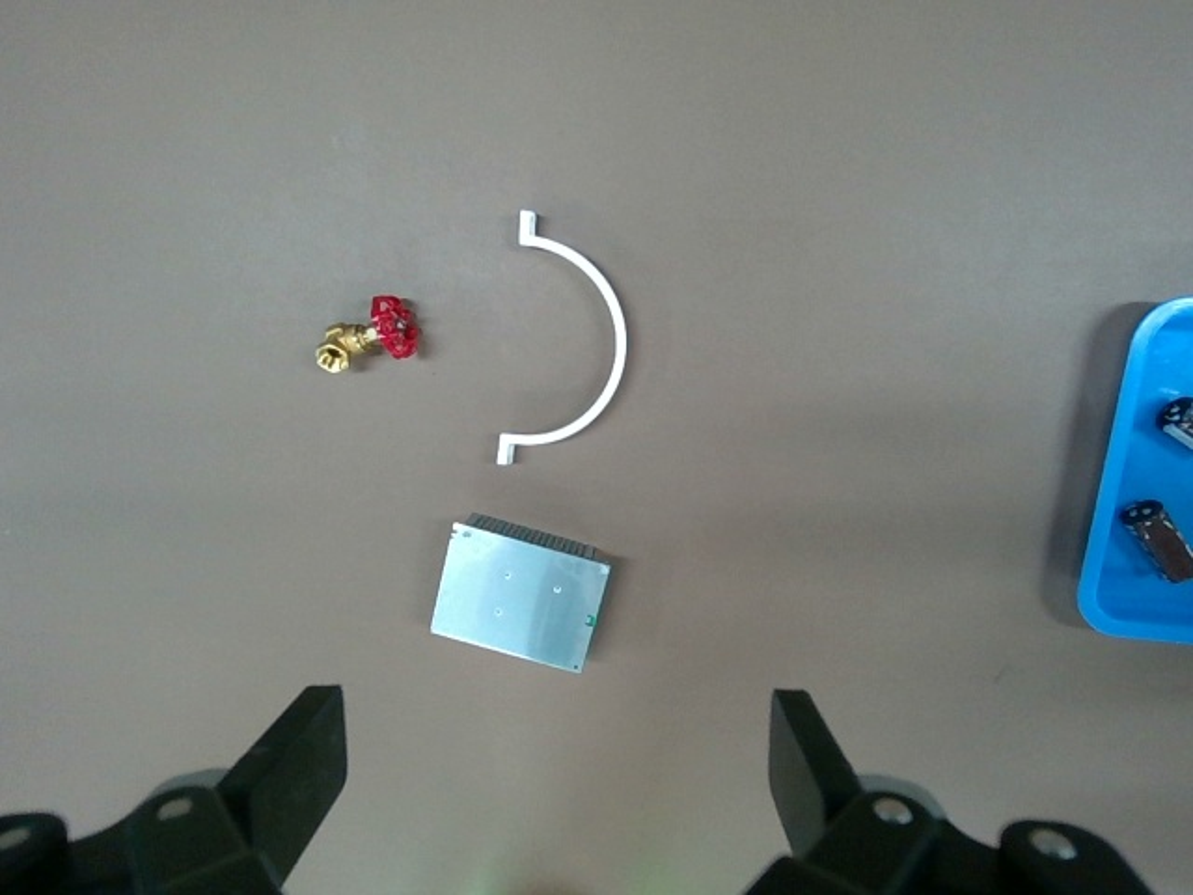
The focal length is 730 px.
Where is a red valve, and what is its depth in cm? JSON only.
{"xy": [396, 325], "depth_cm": 54.9}
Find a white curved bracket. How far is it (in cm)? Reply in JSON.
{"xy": [528, 224], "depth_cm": 54.8}
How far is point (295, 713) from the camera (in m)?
0.137
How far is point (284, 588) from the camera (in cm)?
63.7
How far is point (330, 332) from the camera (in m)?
0.571
